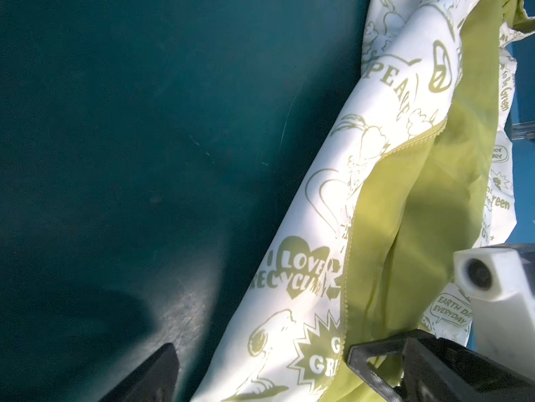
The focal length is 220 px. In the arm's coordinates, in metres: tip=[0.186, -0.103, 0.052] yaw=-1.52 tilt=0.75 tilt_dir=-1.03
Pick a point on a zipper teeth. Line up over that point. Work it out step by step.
Zipper teeth: pixel (414, 141)
Going straight down, the gripper lands at: (258, 328)
Offset right in the image ≈ 0.134 m
Offset up in the image ≈ 0.095 m
Image right, in the arm's axes = (cos(yaw), sin(yaw)) = (cos(-1.52), sin(-1.52)) = (0.051, -0.999)
Image up, in the arm's axes = (-sin(yaw), cos(yaw)) = (0.999, 0.051)
Move = offset right × image right + offset up × image up = 0.134 × (0.051, -0.999) + 0.095 × (0.999, 0.051) = (0.102, -0.129) m
New position = tip + move = (0.186, -0.103) + (0.102, -0.129) = (0.288, -0.232) m
Distance to move = √(0.102² + (-0.129)²) = 0.164 m
Lined up already (within 0.02 m)? 0.164 ≥ 0.02, so no
